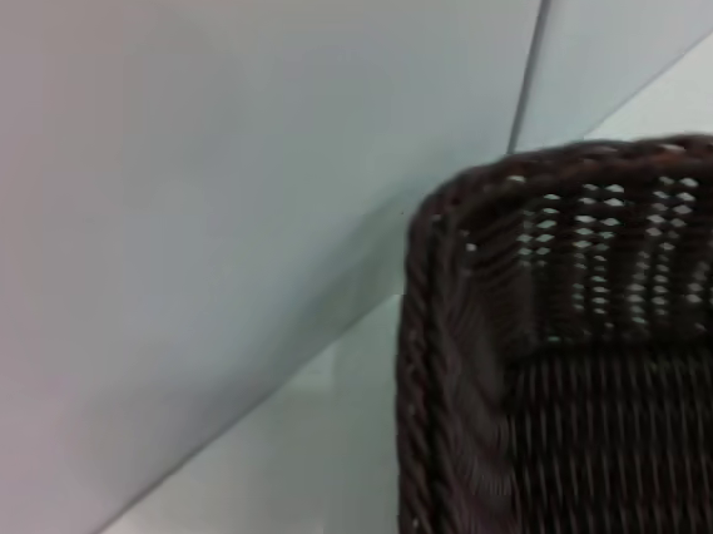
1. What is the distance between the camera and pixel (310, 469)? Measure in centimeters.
34.9 cm
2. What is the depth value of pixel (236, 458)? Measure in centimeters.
35.0 cm
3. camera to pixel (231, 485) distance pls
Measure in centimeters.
34.5 cm
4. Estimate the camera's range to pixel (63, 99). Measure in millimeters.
167 mm
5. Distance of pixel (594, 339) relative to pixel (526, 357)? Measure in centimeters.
3.8 cm
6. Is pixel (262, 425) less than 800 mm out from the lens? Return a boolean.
true
